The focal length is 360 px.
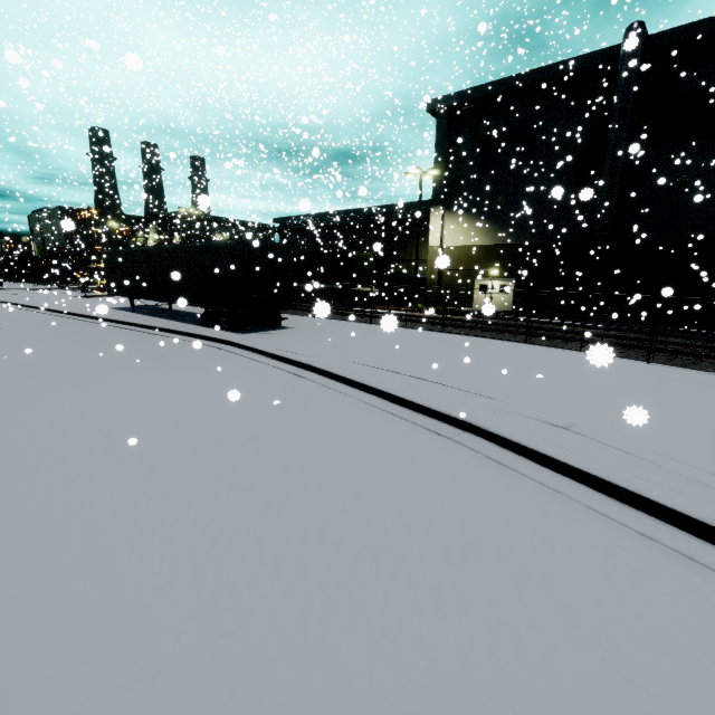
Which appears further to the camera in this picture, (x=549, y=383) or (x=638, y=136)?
(x=638, y=136)

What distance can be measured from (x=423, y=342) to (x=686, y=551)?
1019 centimetres

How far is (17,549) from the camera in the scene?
3.44 metres

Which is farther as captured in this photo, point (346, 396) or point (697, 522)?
point (346, 396)

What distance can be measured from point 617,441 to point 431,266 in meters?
26.4

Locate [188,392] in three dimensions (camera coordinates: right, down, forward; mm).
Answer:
(-3832, 797, 8094)

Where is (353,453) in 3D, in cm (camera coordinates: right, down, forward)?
(-6, 145, 543)

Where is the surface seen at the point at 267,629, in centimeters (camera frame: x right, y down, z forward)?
(-68, 207, 271)

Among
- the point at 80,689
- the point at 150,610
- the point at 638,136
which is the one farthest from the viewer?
the point at 638,136

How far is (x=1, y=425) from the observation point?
6234 mm

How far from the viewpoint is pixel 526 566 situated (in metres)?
3.36

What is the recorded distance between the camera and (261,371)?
9.97m

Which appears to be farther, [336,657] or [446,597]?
[446,597]

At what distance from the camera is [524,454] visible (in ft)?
17.4

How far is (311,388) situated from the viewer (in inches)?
337

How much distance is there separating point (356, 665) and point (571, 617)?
1762 mm

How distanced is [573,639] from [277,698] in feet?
7.12

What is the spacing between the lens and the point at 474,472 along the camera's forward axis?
495cm

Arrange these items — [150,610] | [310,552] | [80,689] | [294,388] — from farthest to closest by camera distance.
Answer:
[294,388] → [310,552] → [150,610] → [80,689]

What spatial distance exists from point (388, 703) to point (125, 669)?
1.77 meters

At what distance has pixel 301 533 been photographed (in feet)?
12.2

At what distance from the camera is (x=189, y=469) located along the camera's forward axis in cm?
490

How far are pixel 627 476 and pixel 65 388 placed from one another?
1083 centimetres
